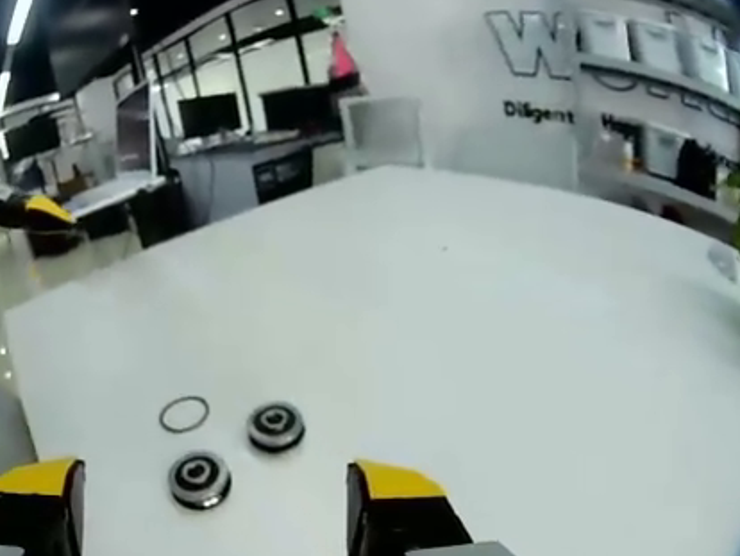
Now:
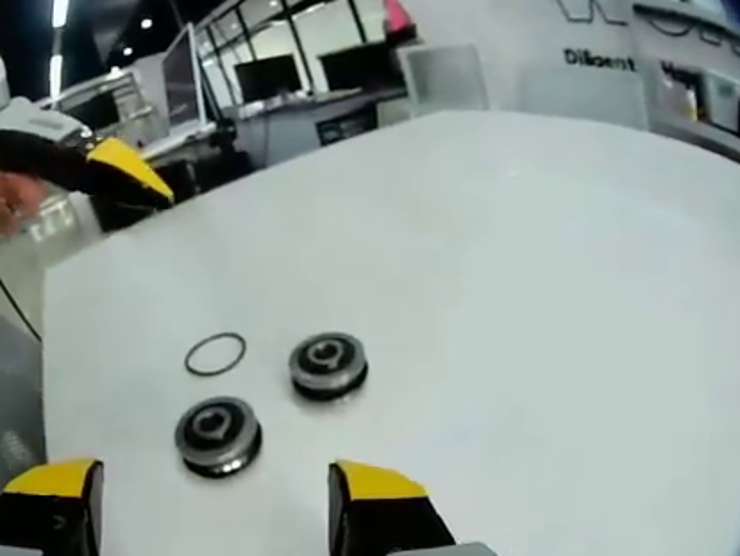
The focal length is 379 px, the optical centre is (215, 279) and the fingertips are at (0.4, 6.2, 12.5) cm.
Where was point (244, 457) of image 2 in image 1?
[220, 496]
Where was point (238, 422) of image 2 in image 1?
[215, 471]
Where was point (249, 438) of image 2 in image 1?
[223, 482]
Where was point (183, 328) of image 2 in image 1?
[150, 387]
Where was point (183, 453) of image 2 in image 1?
[173, 491]
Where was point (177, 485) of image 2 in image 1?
[168, 514]
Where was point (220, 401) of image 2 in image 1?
[199, 454]
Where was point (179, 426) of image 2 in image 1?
[170, 473]
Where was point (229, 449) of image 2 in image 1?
[210, 490]
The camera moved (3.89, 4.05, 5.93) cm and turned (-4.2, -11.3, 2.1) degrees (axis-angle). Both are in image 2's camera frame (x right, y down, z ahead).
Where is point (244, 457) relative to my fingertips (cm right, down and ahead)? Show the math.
Same point in image 1: (220, 496)
Lens distortion: large, but it mostly cancels out here
Without the rotation = (220, 496) rotated by (4.2, 11.3, -2.1) degrees = (302, 463)
Shift in x = 302 - 244 = 58 px
Pixels from centre = 302 - 215 = 87 px
Depth = (focal length × move right - pixels from centre × move ahead) / shift = (379 × 3.89 - 87 × 5.93) / 58 = (1474.31 - 515.91) / 58 = 958.4 / 58 = 16.5 cm
Right of the camera ≈ 1.4 cm
Down from the camera ≈ 8.5 cm
Offset = (right, down, depth) - fingertips = (1.4, 8.5, 16.5) - (0.4, 6.2, 12.5) = (1.0, 2.3, 4.0) cm
Between the fingers? no
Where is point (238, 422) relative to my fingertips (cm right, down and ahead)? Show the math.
Same point in image 1: (215, 471)
Lens distortion: large, but it mostly cancels out here
Without the rotation = (215, 471) rotated by (4.2, 11.3, -2.1) degrees = (296, 439)
Shift in x = 296 - 238 = 58 px
Pixels from centre = 296 - 215 = 81 px
Depth = (focal length × move right - pixels from centre × move ahead) / shift = (379 × 3.89 - 81 × 5.93) / 58 = (1474.31 - 480.33) / 58 = 993.98 / 58 = 17.1 cm
Right of the camera ≈ 1.1 cm
Down from the camera ≈ 6.8 cm
Offset = (right, down, depth) - fingertips = (1.1, 6.8, 17.1) - (0.4, 6.2, 12.5) = (0.7, 0.6, 4.6) cm
Between the fingers? no
